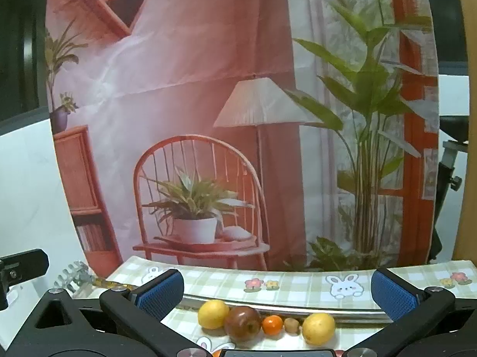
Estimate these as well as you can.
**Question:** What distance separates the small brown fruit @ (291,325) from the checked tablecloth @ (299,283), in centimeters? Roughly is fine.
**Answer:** Estimated: 16 centimeters.

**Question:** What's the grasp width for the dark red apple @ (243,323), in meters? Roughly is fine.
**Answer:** Just about 0.06 meters.

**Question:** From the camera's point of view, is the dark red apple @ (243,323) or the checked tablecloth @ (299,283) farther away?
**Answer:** the checked tablecloth

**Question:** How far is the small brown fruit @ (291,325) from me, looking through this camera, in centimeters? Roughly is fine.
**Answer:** 47 centimeters.

